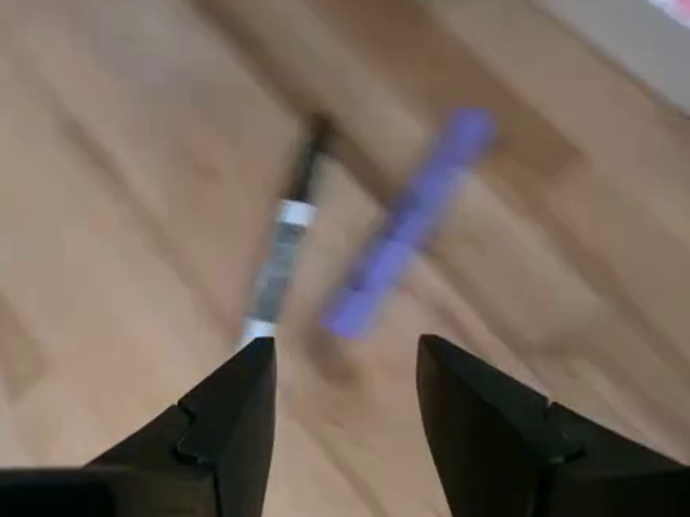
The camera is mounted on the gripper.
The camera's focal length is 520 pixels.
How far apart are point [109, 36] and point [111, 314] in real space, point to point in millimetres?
Around 160mm
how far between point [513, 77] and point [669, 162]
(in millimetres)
Around 78mm
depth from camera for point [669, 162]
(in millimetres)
Around 239mm
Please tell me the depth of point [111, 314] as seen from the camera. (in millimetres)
Around 263mm
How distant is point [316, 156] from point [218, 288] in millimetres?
Around 82mm
